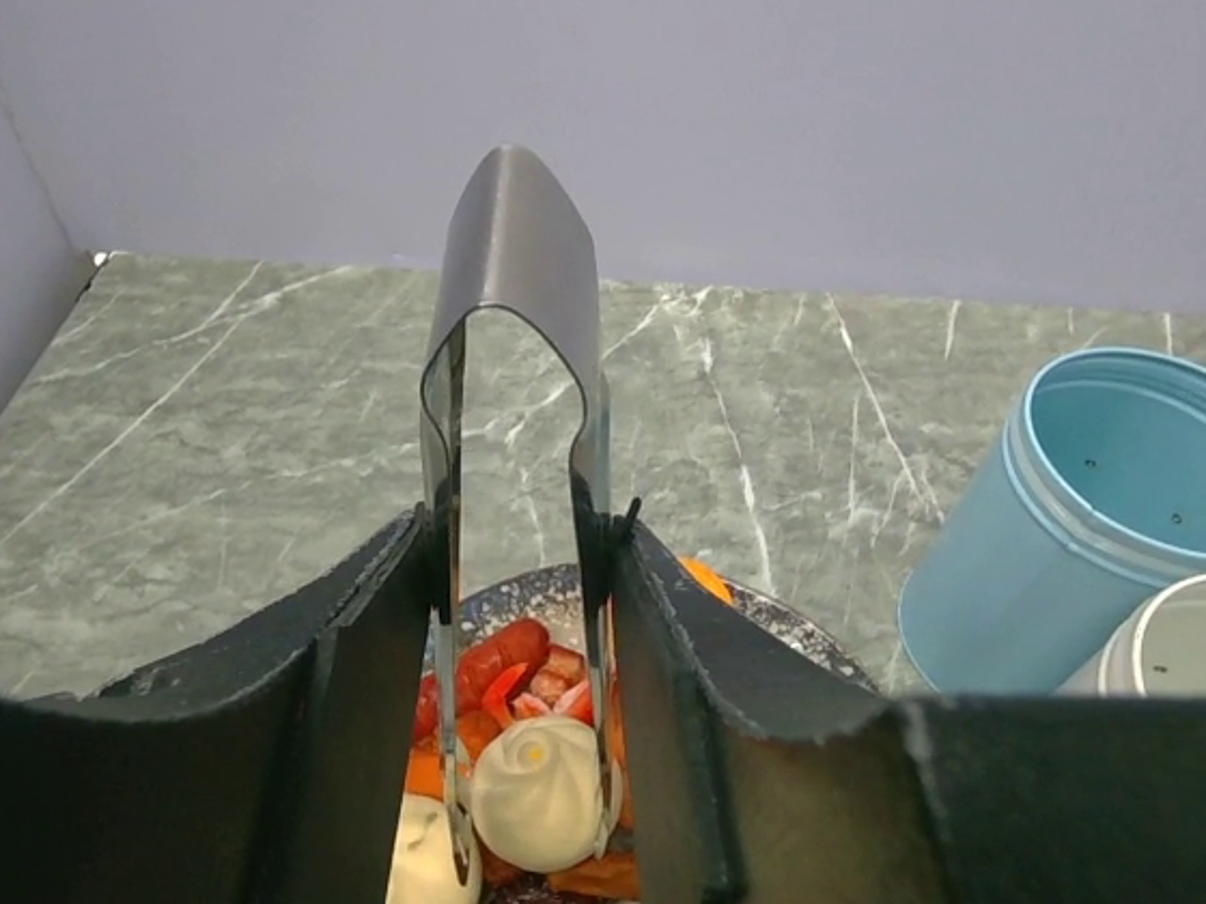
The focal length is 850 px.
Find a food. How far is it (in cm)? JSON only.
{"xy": [537, 780], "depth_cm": 30.8}
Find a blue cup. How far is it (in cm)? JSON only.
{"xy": [1039, 539], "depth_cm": 31.9}
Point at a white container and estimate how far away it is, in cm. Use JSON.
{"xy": [1183, 646], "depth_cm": 30.5}
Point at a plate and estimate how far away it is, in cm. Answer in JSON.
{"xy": [545, 592], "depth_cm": 42.7}
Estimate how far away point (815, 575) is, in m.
0.455
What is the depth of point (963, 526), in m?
0.369
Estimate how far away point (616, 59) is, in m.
0.509
